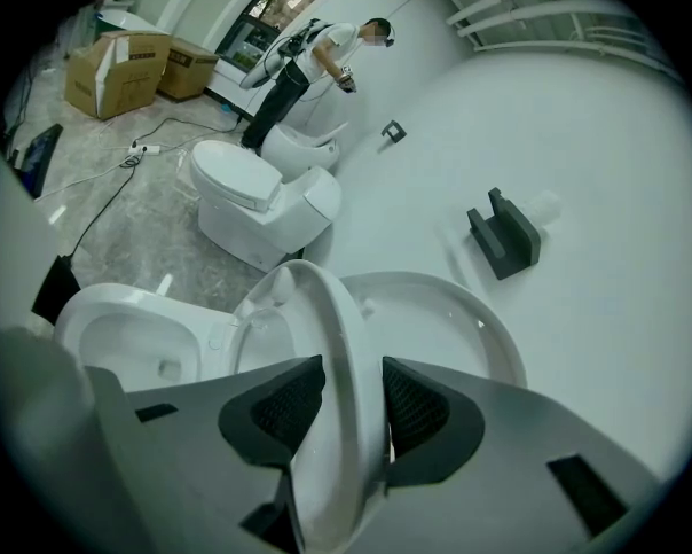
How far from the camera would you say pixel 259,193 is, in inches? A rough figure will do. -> About 26 inches.
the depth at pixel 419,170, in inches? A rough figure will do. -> About 26 inches.
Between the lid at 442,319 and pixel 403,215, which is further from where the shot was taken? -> Pixel 403,215.
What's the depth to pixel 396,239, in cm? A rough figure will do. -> About 58 centimeters.
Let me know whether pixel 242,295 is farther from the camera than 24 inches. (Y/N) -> Y.
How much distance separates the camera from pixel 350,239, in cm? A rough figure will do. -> About 82 centimeters.
